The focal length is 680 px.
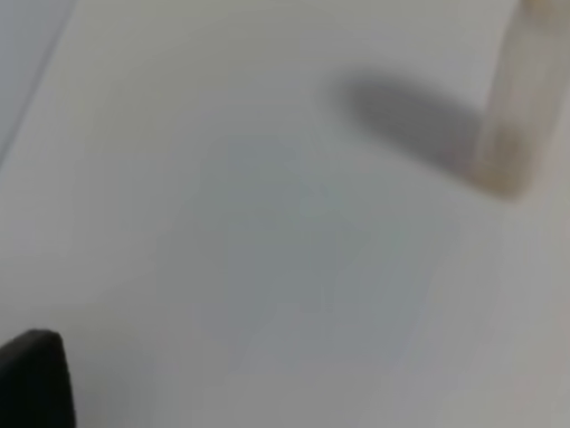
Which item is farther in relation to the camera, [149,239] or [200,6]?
[200,6]

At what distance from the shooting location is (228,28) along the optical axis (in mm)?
589

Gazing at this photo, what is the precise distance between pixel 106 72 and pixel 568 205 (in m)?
0.369

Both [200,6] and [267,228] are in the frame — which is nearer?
[267,228]

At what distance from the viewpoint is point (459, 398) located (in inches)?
14.22

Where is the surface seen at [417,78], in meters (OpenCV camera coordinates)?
(0.104, -0.106, 0.531)

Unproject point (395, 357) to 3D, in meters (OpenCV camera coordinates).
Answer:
(0.061, 0.080, 0.379)

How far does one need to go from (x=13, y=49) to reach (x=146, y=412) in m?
0.301

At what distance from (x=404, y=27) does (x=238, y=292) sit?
0.290 meters

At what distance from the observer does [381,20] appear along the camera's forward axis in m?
0.581

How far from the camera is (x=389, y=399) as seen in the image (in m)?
0.363

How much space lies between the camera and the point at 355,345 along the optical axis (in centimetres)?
38.5

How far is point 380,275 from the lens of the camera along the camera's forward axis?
0.414 metres

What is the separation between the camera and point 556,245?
16.56 inches

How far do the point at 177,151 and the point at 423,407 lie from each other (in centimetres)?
25.2

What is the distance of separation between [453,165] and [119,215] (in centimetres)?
23.1

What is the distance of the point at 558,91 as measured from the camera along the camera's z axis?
1.187ft

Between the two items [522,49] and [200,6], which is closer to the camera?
[522,49]

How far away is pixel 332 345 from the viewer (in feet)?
1.267

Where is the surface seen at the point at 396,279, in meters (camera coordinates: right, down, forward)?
(0.068, 0.040, 0.412)

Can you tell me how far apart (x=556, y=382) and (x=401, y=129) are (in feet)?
0.689
